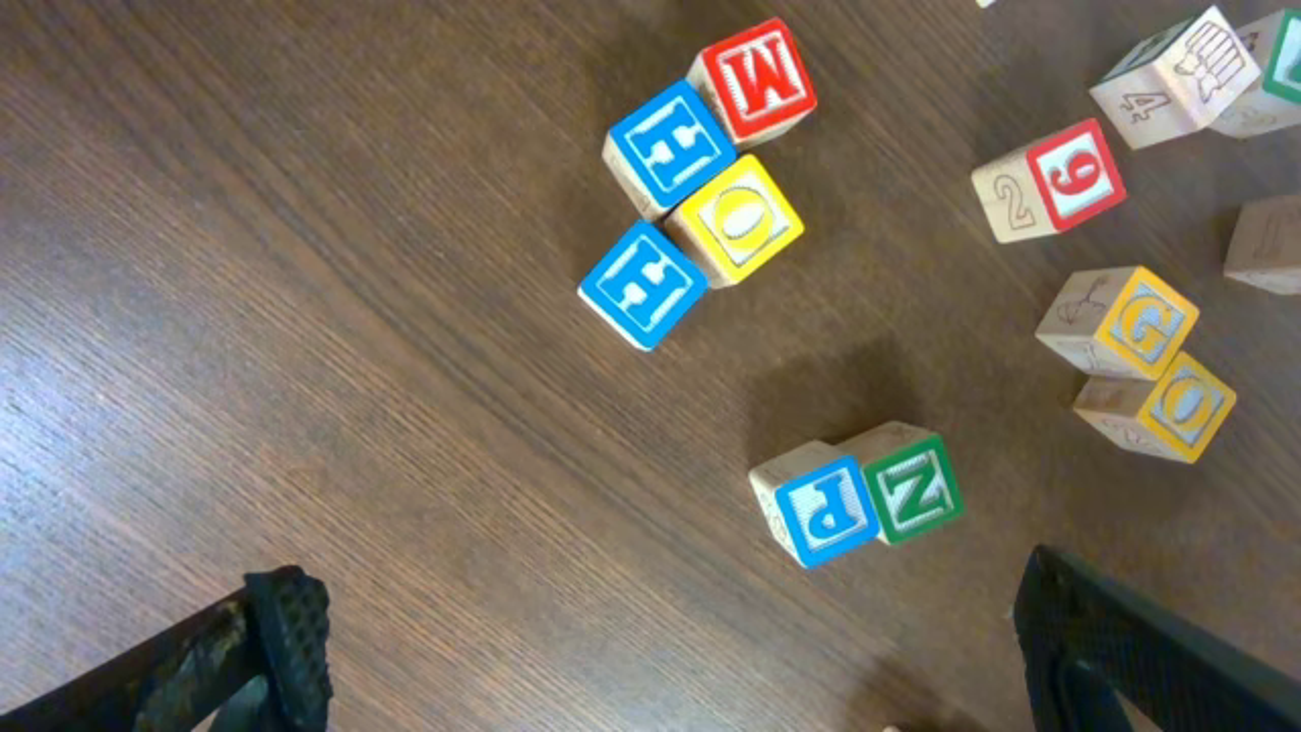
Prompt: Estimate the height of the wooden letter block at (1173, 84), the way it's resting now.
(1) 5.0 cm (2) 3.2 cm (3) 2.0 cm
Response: 2

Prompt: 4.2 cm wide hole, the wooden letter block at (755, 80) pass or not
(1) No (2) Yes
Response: 2

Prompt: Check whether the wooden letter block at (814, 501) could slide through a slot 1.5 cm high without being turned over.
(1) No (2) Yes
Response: 1

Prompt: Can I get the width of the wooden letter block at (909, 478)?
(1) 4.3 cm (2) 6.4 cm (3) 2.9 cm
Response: 3

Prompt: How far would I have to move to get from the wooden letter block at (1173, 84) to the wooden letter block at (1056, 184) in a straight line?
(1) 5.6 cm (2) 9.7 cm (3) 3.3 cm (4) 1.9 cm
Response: 1

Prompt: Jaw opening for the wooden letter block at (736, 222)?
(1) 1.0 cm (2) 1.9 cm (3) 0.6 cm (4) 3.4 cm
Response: 4

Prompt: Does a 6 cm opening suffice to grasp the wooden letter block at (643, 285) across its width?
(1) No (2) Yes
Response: 2

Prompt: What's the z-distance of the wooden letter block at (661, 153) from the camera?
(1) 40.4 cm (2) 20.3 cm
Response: 2

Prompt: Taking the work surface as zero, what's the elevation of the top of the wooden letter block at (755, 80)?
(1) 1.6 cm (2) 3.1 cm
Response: 2

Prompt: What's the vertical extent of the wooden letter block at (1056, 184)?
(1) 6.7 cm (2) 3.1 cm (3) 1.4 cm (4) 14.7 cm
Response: 2

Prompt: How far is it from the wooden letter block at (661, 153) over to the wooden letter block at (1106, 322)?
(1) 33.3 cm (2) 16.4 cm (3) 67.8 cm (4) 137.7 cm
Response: 2

